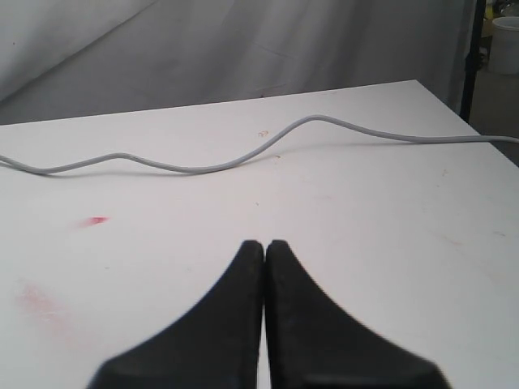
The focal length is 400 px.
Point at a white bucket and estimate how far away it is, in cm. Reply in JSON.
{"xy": [505, 42], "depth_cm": 262.0}
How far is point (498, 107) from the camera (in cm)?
230.7
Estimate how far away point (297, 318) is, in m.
0.074
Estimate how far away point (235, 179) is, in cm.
48.3
